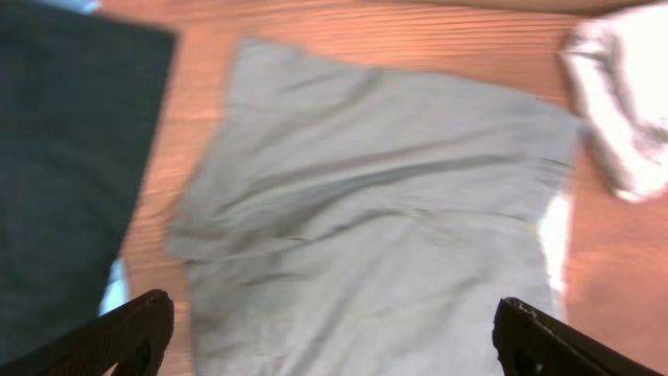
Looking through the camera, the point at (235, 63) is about 419 mm away.
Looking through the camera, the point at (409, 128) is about 465 mm away.
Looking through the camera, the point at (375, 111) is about 456 mm away.
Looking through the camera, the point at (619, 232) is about 534 mm away.
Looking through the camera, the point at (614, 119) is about 501 mm away.
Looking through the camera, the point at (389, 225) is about 448 mm away.
